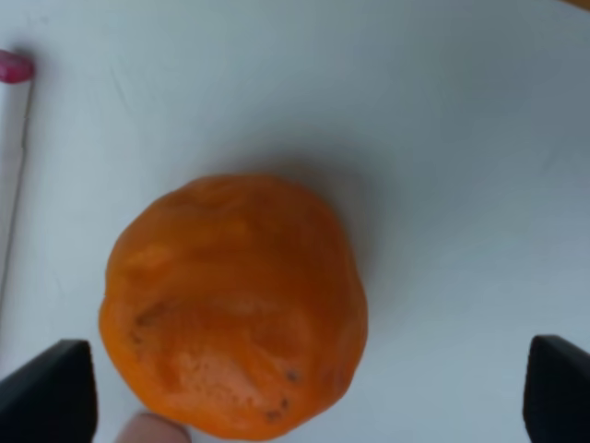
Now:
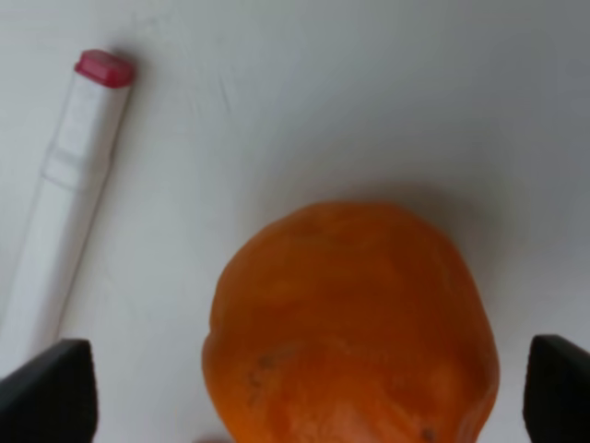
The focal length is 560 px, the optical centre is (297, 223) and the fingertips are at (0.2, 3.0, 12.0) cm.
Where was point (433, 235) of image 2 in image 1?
[303, 199]
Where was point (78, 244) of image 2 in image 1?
[3, 231]
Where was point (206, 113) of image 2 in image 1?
[104, 102]
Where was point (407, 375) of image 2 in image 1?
[267, 322]
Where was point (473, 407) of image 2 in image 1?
[334, 349]
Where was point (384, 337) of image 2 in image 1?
[247, 290]
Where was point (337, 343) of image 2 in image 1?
[205, 298]
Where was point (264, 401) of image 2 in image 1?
[149, 356]
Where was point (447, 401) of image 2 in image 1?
[307, 345]
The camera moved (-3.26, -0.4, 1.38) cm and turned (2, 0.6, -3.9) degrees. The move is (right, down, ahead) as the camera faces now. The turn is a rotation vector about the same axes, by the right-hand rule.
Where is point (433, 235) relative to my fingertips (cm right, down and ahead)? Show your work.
Same point in image 1: (303, 199)
Lens distortion: small
Corrected for the turn = (303, 199) rotated by (-2, -0.6, 3.9) degrees = (298, 219)
Shift in x = 298 - 433 = -135 px
Pixels from centre = 298 - 297 = 1 px
Depth = (focal length · move right - pixels from centre · move ahead) / shift = (560 · (-3.26) - 1 · 1.38) / (-135) = (-1825.6 - 1.38) / (-135) = -1826.98 / (-135) = 13.5 cm
Right of the camera = (x - centre x) · depth / focal length = (433 - 297) · 13.5 / 560 = 3.3 cm
Down from the camera = (y - centre y) · depth / focal length = (235 - 223) · 13.5 / 560 = 0.3 cm
From the fingertips = (right, down, depth) - fingertips = (3.3, 0.3, 13.5) - (0.2, 3.0, 12.0) = (3.1, -2.7, 1.5) cm
Between the fingers? no
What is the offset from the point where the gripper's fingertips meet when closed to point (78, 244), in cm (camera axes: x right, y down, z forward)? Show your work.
Same point in image 1: (3, 231)
Lens distortion: small
Corrected for the turn = (3, 231) rotated by (-2, -0.6, 3.9) degrees = (-5, 230)
Shift in x = -5 - 78 = -83 px
Pixels from centre = -5 - 297 = -302 px
Depth = (focal length · move right - pixels from centre · move ahead) / shift = (560 · (-3.26) - (-302) · 1.38) / (-83) = (-1825.6 - (-416.76)) / (-83) = -1408.84 / (-83) = 17.0 cm
Right of the camera = (x - centre x) · depth / focal length = (78 - 297) · 17.0 / 560 = -6.6 cm
Down from the camera = (y - centre y) · depth / focal length = (244 - 223) · 17.0 / 560 = 0.6 cm
From the fingertips = (right, down, depth) - fingertips = (-6.6, 0.6, 17.0) - (0.2, 3.0, 12.0) = (-6.8, -2.4, 5.0) cm
Between the fingers? no
